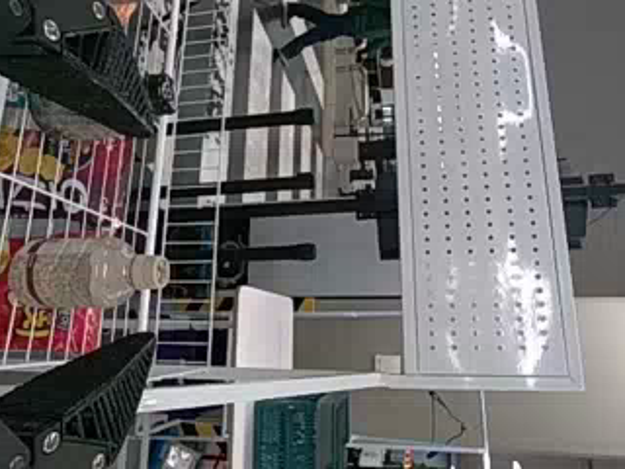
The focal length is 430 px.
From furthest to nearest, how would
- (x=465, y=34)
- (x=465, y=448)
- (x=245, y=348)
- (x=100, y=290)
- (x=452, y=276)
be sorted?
(x=465, y=448) → (x=245, y=348) → (x=465, y=34) → (x=452, y=276) → (x=100, y=290)

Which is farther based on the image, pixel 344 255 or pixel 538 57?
pixel 344 255

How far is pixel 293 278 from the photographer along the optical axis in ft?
7.581

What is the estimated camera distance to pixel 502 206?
507mm

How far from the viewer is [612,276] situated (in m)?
2.355

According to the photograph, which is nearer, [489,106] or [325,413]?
[489,106]

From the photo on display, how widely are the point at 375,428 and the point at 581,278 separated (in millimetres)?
1488

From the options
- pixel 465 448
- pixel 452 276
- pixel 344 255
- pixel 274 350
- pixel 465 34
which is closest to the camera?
pixel 452 276

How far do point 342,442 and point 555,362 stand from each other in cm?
113.1

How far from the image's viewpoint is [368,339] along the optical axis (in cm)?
211.9

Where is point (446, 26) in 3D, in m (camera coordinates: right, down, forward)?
(0.185, -0.287, 0.577)

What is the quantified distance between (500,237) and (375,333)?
66.68 inches

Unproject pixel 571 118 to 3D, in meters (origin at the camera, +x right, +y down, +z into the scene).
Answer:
(1.907, -0.857, 3.067)

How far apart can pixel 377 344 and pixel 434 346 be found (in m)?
1.685

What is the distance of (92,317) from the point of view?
536 millimetres

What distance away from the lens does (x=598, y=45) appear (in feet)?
9.762

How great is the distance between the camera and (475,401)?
1.933 metres

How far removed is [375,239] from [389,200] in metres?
0.794

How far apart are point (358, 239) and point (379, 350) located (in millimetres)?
584

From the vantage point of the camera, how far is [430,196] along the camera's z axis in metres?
0.527

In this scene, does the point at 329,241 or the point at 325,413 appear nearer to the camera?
the point at 325,413

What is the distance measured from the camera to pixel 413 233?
518mm

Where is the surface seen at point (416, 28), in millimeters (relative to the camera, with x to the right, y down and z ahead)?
(146, -288, 585)
